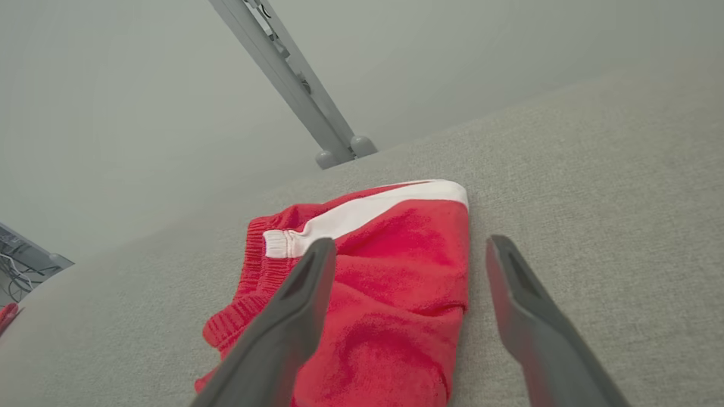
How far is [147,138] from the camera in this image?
0.759 m

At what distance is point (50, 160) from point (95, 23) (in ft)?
1.283

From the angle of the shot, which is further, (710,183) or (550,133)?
(550,133)

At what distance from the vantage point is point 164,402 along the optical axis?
0.876 feet

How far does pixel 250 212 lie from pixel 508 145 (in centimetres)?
27.4

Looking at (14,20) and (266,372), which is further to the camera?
(14,20)

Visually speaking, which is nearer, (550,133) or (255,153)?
(550,133)

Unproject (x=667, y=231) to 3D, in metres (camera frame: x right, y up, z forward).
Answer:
(0.151, -0.015, 0.169)

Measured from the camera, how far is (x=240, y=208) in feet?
1.439

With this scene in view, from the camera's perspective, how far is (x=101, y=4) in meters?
0.575

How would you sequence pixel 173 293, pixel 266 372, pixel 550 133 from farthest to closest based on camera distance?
pixel 173 293 → pixel 550 133 → pixel 266 372

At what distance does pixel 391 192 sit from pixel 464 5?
0.376m

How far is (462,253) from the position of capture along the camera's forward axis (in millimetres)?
194

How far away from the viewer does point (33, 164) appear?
859mm

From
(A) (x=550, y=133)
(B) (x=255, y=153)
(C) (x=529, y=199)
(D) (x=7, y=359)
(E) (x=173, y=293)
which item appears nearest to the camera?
(C) (x=529, y=199)

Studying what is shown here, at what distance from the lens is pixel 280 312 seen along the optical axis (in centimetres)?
8.3

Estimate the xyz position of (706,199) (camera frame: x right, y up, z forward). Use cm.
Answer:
(17.3, 0.1, 16.8)

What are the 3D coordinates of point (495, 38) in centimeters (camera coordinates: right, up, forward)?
(19.1, 23.7, 50.9)

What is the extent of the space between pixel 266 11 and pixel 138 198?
1.875 ft

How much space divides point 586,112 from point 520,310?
24.1 cm

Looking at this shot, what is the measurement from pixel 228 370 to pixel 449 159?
0.854 ft

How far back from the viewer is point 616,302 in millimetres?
162

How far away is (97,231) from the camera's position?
101.9 cm
